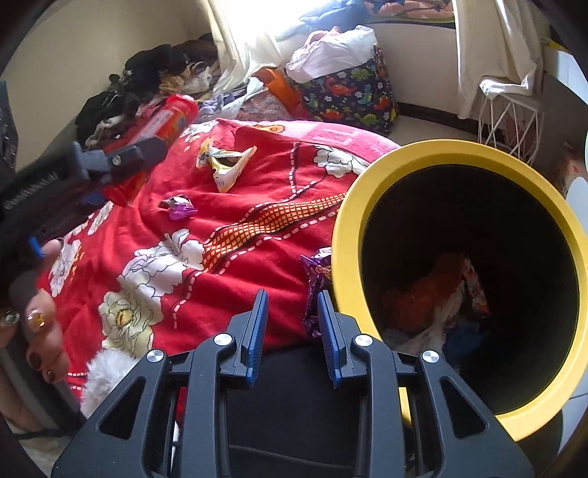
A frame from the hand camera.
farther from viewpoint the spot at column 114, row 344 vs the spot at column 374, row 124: The spot at column 374, row 124
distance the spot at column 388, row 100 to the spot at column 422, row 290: 1.091 meters
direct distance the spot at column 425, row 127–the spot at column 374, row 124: 0.365 meters
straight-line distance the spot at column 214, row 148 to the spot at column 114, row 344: 0.298 meters
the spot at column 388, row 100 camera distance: 0.946 meters
